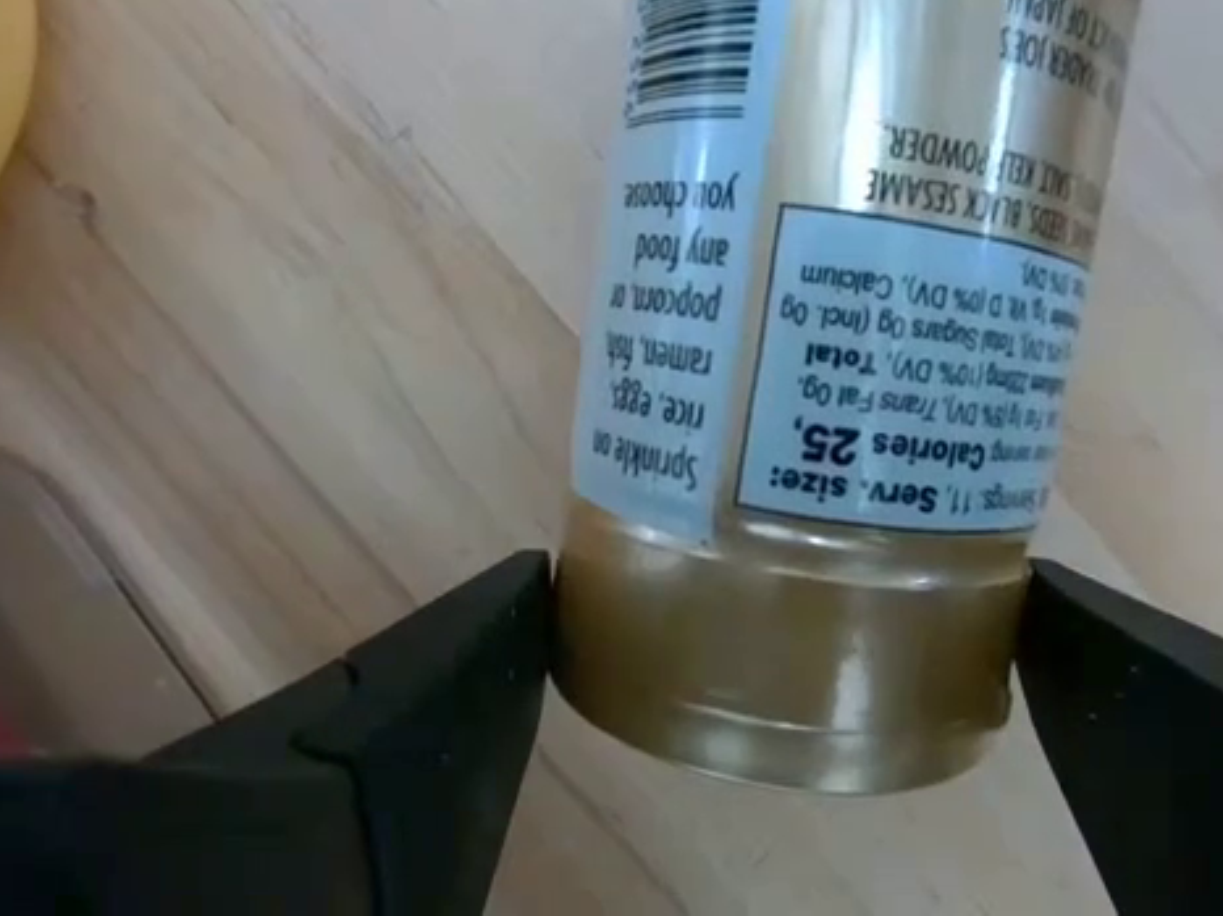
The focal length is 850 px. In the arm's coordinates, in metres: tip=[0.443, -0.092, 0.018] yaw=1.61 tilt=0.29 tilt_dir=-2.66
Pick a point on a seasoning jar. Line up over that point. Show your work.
Seasoning jar: at (825, 366)
Where the gripper would land: (790, 592)
Error right in the image ~ 0.003 m
Error up in the image ~ 0.029 m
Image right, in the arm's axes = (cos(yaw), sin(yaw)) = (cos(1.61), sin(1.61)) = (-0.039, 0.999)
Image up, in the arm's axes = (-sin(yaw), cos(yaw)) = (-0.999, -0.039)
Move = error right * image right + error up * image up = 0.003 * (-0.039, 0.999) + 0.029 * (-0.999, -0.039) = (-0.029, 0.002) m
Goal = tip + move = (0.443, -0.092) + (-0.029, 0.002) = (0.414, -0.090) m
Length of the move = sqrt((-0.029)**2 + 0.002**2) = 0.029 m
Lined up already (within 0.02 m)? 0.029 >= 0.02, so no
